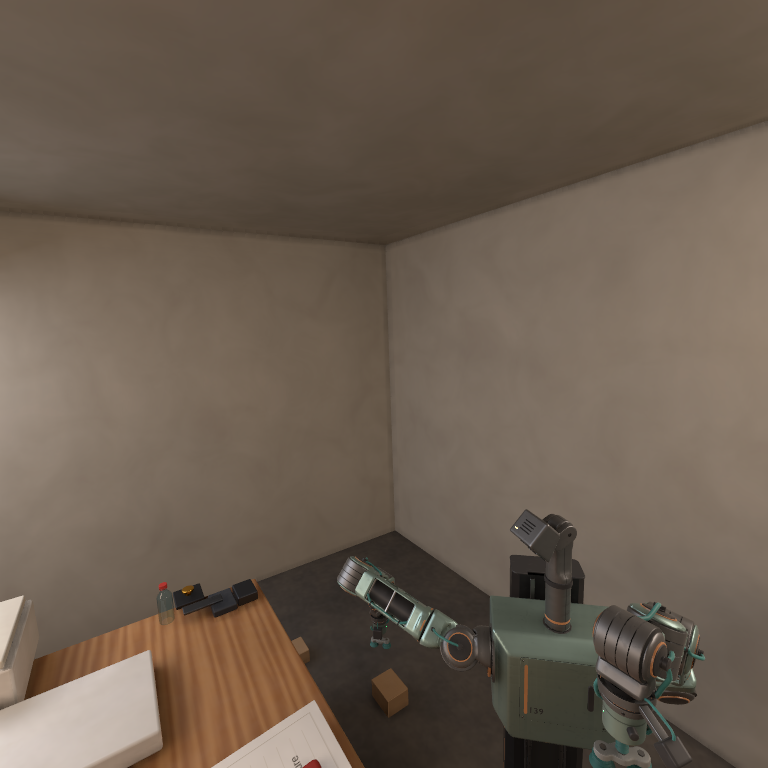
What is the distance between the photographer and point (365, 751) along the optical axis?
6.237 ft

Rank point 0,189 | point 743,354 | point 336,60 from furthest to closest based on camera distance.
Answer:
point 0,189
point 743,354
point 336,60

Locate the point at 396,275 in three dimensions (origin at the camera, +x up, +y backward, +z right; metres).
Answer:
(0.920, -3.449, 0.106)

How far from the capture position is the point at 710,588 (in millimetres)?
1782

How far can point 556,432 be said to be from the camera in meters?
2.334

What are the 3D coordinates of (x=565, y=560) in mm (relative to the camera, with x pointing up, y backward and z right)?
(-436, -1005, 449)

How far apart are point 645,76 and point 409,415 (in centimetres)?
267.0

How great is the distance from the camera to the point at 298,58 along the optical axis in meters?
1.037

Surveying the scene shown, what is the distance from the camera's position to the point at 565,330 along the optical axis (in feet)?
7.276

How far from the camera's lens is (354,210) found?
2.432 metres

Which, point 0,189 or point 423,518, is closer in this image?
point 0,189

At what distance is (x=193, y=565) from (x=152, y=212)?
2364 mm

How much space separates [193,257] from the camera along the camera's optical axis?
107.21 inches

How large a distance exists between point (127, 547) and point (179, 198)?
221.2 cm

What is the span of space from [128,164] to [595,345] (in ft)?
7.467

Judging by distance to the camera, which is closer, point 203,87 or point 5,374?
point 203,87

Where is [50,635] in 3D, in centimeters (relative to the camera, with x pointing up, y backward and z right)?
(-154.7, -250.2, -205.2)

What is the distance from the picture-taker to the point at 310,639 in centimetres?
259.3

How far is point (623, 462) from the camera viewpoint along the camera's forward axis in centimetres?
203.6

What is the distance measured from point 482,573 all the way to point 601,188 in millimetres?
2564

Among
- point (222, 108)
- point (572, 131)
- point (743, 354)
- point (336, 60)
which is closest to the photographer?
point (336, 60)

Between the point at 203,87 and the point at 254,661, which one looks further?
the point at 254,661

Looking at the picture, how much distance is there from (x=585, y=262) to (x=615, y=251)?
0.499ft
